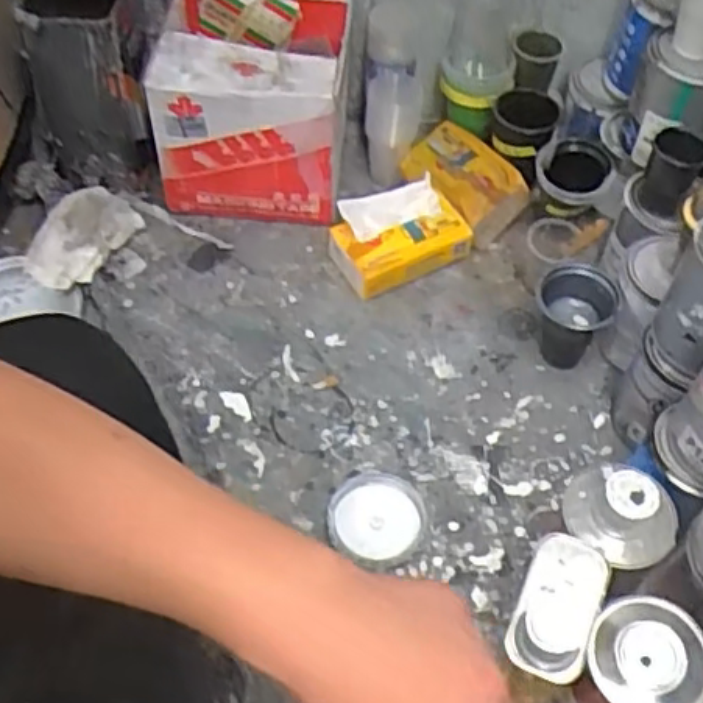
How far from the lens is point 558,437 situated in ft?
3.319

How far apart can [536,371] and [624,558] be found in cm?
34.4

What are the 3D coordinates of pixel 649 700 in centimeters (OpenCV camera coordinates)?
(23.7, 27.8, 70.6)

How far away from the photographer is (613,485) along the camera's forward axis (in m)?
0.771

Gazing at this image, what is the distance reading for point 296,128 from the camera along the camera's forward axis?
3.536ft

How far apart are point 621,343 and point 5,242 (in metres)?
0.789

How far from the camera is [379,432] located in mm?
1014

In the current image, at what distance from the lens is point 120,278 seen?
117.4 cm

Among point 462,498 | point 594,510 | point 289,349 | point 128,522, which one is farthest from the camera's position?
point 289,349

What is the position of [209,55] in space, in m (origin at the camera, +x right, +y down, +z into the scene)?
(-0.171, -0.359, 1.098)

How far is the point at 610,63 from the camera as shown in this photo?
3.842 ft

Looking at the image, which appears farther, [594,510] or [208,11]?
[208,11]

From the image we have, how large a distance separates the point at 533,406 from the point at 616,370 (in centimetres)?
11.6

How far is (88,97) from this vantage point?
3.661 ft

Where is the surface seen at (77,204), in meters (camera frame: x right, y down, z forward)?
(-0.353, -0.189, 1.172)

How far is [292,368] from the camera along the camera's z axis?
1073 millimetres

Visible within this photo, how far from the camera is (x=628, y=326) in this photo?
3.392 feet

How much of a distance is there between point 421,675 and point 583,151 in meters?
0.894

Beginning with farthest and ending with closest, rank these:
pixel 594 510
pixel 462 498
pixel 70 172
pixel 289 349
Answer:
1. pixel 70 172
2. pixel 289 349
3. pixel 462 498
4. pixel 594 510

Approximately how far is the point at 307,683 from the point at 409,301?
0.807m

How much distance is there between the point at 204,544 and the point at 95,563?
43 millimetres

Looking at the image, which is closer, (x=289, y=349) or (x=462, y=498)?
(x=462, y=498)

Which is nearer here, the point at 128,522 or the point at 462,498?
the point at 128,522
